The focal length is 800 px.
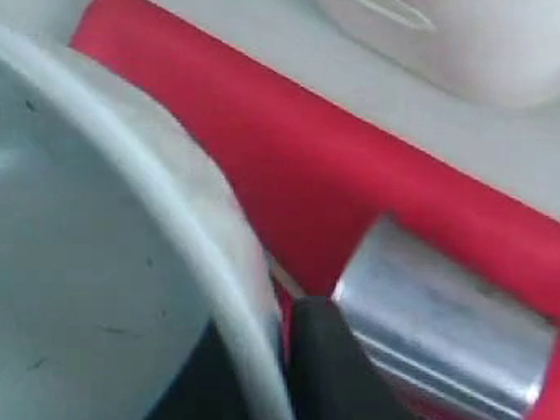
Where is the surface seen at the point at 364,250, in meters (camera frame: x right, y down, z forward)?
(0.035, 0.016, 0.331)

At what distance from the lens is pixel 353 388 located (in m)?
0.09

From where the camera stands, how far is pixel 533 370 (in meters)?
0.32

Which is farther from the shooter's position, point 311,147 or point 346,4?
point 311,147

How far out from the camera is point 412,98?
41.3 centimetres

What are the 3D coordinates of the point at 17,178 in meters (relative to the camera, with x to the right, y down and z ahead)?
(-0.046, -0.005, 0.141)

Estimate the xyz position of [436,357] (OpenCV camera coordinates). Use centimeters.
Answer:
(6.1, 5.7, 32.3)

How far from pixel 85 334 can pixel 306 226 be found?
10.50 inches

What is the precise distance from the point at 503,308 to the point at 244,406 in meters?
0.26

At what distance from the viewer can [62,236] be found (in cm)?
14.3

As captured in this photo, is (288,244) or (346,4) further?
(288,244)

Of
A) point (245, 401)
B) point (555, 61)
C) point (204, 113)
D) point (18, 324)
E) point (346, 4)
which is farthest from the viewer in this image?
point (204, 113)

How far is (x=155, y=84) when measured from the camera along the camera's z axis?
1.507 ft

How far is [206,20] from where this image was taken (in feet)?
1.54

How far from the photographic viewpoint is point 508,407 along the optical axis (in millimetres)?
318

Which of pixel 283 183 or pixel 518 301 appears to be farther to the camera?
pixel 283 183

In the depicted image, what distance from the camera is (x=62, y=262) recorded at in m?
0.14

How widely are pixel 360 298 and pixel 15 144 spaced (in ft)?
0.69

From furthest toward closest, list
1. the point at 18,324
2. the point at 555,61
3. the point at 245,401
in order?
the point at 555,61
the point at 18,324
the point at 245,401

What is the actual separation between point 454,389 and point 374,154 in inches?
4.95

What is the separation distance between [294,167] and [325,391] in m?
0.33

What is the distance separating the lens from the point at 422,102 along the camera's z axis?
1.347 ft

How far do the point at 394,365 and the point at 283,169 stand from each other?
0.13 meters
